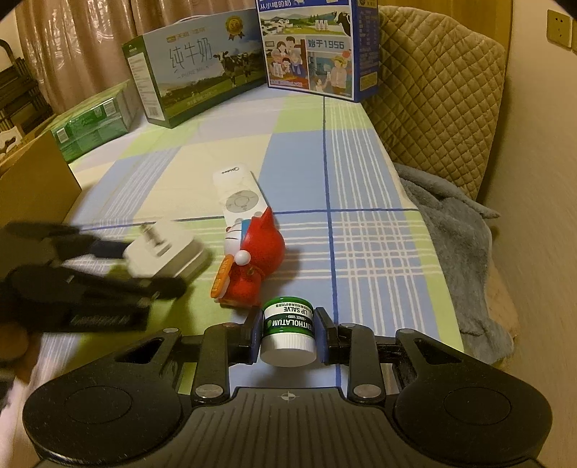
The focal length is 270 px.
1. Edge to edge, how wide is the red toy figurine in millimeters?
about 40 mm
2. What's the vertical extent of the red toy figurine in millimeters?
about 46 mm
